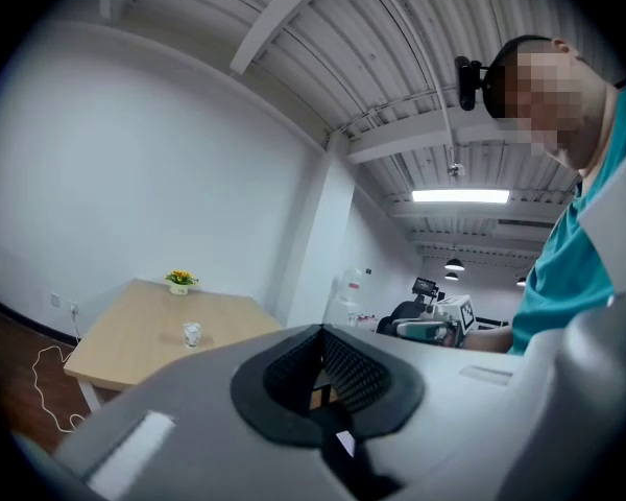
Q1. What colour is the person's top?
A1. The person's top is teal.

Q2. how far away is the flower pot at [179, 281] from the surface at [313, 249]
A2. 1.21 meters.

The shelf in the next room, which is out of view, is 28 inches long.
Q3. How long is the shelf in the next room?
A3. 28 inches

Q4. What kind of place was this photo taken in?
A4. It is a large indoor room with pale walls and exposed ceiling beams.

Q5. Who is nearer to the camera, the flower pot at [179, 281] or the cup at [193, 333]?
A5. The cup.

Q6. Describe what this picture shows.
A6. A wide-angle view of a room shows a wooden table with a cup and a pot of flowers on it, part of a pale machine in the foreground, and a person with a blurred face on the right.

